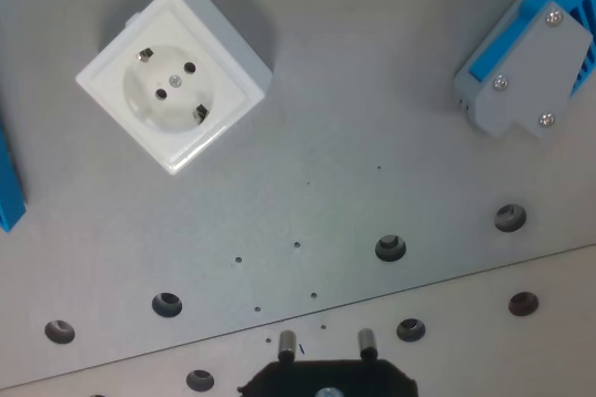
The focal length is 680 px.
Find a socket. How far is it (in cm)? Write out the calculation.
Location: (180, 77)
Edges: (121, 125), (232, 26)
Span in the image = sqrt((232 - 121)^2 + (125 - 26)^2) = 149 px
Actual span: about 7.2 cm
Distance from the camera = focal length * actual span / span in the image = 680 * 7.2 / 149 = 32.9 cm
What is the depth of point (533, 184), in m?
0.387
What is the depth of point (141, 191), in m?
0.379
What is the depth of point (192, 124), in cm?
31.6
